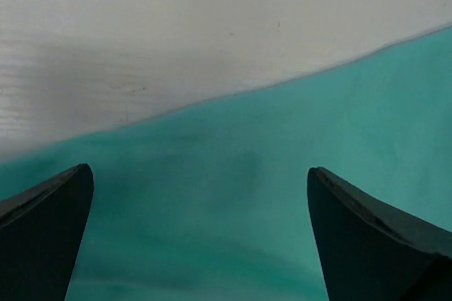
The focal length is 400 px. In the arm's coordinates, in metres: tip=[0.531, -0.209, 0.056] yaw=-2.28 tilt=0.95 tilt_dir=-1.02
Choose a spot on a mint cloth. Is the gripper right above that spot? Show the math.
Mint cloth: pixel (198, 268)
Spot straight below the gripper: (176, 165)
Offset right in the image ≈ 0.011 m
Offset up in the image ≈ -0.048 m
Image right, in the arm's axes = (cos(yaw), sin(yaw)) = (cos(-2.28), sin(-2.28)) = (-0.651, -0.759)
Image up, in the arm's axes = (-sin(yaw), cos(yaw)) = (0.759, -0.651)
Move = offset right × image right + offset up × image up = 0.011 × (-0.651, -0.759) + (-0.048) × (0.759, -0.651) = (-0.044, 0.023) m
Target = tip + move = (0.531, -0.209) + (-0.044, 0.023) = (0.487, -0.186) m
Length of the move = √((-0.044)² + 0.023²) = 0.050 m
Lined up (within 0.02 m)? 0.050 ≥ 0.02, so no
